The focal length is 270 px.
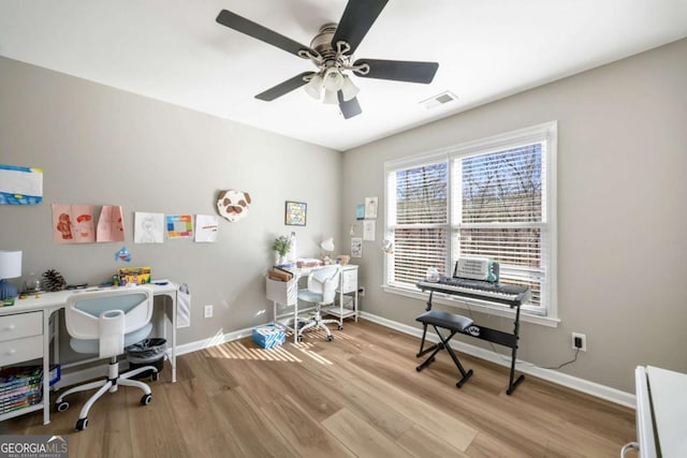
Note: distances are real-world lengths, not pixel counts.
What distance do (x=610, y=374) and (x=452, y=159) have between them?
223cm

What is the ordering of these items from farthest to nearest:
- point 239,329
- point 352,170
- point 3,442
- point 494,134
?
point 352,170
point 239,329
point 494,134
point 3,442

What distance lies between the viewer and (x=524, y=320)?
2402 mm

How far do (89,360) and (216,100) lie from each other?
101 inches

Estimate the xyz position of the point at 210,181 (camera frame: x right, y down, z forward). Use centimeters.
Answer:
(-145, -52, 294)

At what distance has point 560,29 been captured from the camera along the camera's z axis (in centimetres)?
169

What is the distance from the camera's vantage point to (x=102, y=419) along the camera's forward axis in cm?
179

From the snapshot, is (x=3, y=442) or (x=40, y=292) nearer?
(x=3, y=442)

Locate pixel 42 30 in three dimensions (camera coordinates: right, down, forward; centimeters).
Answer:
(-193, -127, 173)

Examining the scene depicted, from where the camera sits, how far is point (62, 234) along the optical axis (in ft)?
7.20

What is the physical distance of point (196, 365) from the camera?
8.29 ft

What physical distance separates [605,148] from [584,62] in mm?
665

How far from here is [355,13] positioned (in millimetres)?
1271

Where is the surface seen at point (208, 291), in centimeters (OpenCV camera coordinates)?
(-146, 68, 293)

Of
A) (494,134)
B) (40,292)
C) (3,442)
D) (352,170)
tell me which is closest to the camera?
(3,442)

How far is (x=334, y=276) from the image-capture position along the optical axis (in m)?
3.25

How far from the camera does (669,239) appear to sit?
1818mm

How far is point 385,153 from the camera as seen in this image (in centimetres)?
364

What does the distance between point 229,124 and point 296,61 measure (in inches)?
55.7

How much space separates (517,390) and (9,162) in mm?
4283

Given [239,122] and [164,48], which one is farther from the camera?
[239,122]

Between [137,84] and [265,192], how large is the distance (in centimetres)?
154

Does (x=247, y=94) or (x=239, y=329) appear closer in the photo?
(x=247, y=94)
